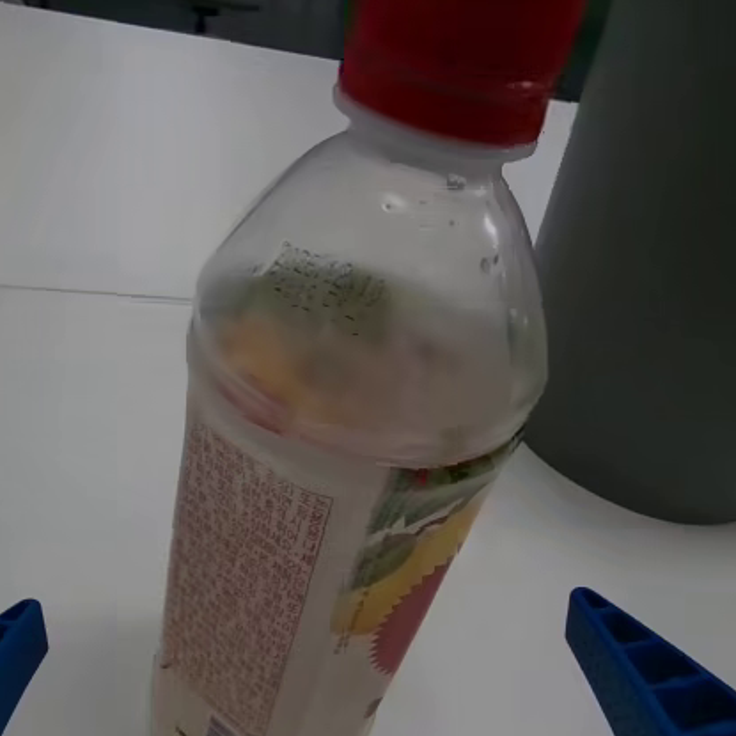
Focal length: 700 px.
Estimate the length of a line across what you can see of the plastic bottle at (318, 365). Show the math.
Physical span ~ 6.1 cm
Opposite edges: (188, 345), (535, 399)
Span in pixels = sqrt((535 - 188)**2 + (399 - 345)**2) = 351 px
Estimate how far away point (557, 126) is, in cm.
85.6
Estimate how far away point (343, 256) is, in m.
0.104
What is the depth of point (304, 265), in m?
0.106
